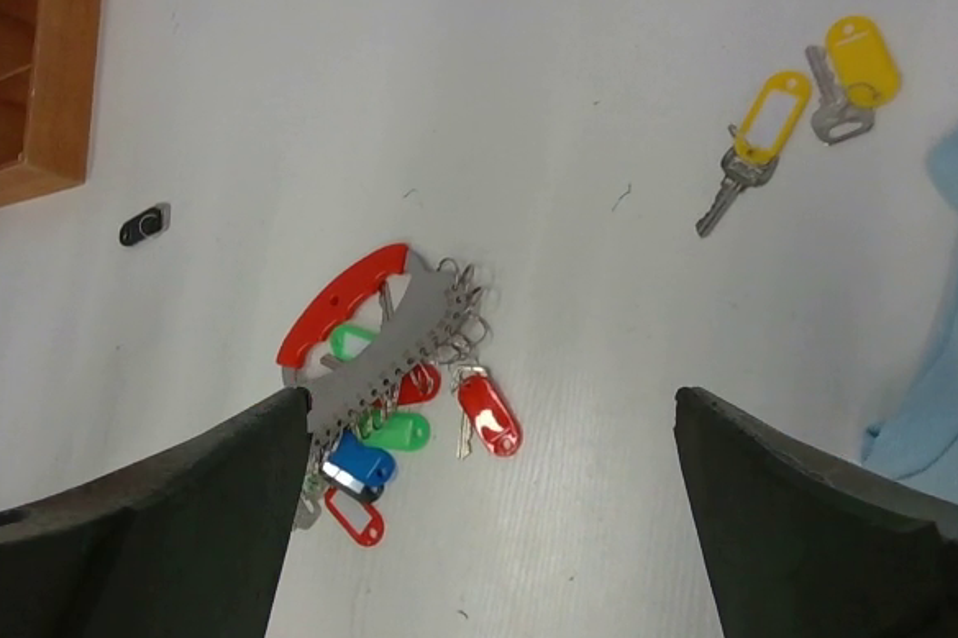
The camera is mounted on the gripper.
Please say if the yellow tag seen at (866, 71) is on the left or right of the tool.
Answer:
right
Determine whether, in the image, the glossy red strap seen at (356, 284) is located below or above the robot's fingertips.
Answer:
above
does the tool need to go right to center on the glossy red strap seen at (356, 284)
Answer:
no
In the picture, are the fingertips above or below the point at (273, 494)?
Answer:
above
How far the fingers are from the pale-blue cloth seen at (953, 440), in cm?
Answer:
18.0 cm
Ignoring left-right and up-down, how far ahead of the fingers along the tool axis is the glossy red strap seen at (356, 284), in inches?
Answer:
7.6 in
